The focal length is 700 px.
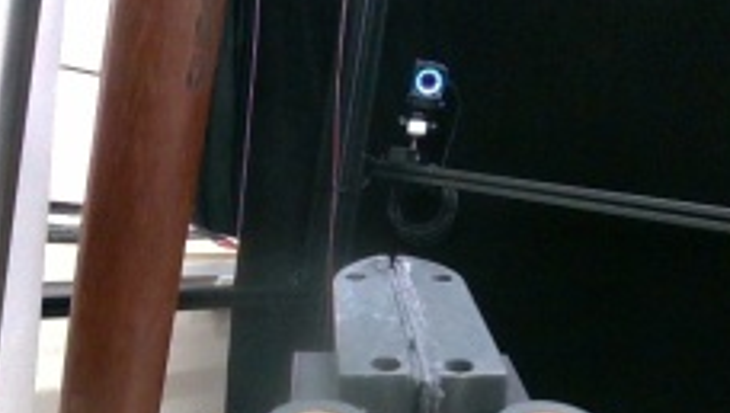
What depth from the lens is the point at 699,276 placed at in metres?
1.144

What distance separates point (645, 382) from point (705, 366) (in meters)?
0.100

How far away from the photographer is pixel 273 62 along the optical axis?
139.7cm

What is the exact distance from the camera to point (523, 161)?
1.363m

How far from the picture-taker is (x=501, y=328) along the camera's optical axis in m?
1.355

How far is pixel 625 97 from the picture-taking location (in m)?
1.248

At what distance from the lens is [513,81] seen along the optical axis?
1387 mm

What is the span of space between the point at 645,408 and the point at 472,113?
64.7 cm

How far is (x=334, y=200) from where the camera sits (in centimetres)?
147.5

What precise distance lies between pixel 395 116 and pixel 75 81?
0.809 metres

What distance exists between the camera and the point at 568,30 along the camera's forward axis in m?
1.321

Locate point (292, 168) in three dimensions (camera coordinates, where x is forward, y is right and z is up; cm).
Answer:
(145.1, -15.2, 7.8)

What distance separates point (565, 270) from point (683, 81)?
0.370 m

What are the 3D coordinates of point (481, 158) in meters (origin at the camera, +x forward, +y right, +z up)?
(1.423, 0.232, 0.093)

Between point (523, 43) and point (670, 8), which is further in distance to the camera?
point (523, 43)

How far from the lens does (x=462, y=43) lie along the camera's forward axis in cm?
146.6

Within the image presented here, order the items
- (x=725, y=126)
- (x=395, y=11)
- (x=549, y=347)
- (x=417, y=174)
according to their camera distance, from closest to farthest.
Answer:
(x=725, y=126), (x=549, y=347), (x=417, y=174), (x=395, y=11)

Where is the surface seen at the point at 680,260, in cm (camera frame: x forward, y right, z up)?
(116.4, 51.6, -9.2)

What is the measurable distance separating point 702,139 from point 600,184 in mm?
176

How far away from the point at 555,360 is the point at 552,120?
0.446 meters

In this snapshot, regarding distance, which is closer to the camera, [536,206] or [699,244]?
[699,244]

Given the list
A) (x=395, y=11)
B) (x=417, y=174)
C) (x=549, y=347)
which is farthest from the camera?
(x=395, y=11)

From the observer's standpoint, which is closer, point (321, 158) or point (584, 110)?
point (584, 110)
